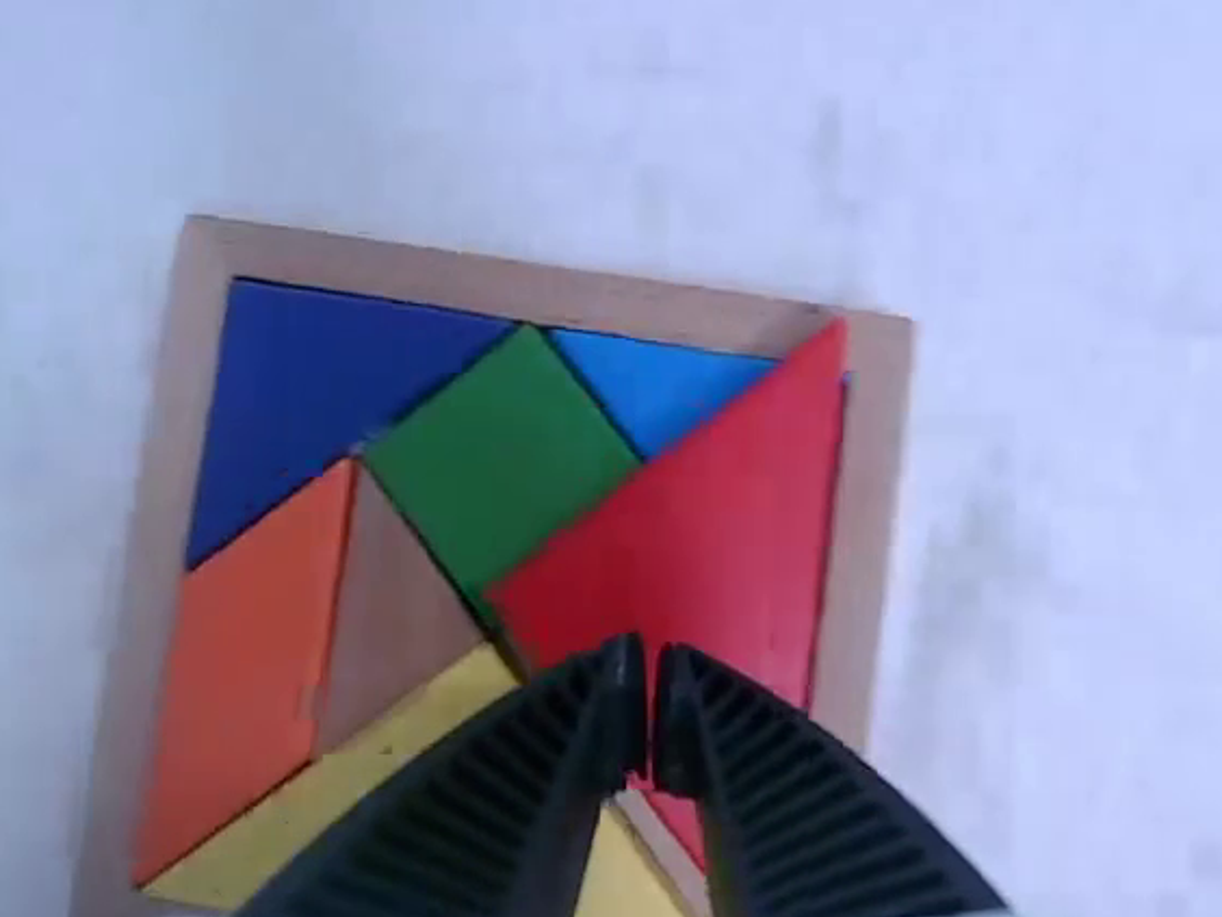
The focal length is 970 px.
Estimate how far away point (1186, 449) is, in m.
0.158
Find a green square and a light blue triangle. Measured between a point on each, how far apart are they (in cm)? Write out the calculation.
Green square: pixel (508, 451), depth ≈ 15.3 cm
Light blue triangle: pixel (657, 391), depth ≈ 15.3 cm
Gap in the image plane ≈ 2.5 cm
Depth gap = 15.3 - 15.3 = 0.0 cm
Distance = sqrt(gap in the image plane^2 + depth gap^2) = sqrt(2.5^2 + 0.0^2) = 2.5 cm
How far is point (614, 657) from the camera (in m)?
0.116
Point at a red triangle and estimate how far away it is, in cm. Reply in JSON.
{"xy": [705, 553], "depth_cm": 15.0}
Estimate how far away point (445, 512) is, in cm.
15.3
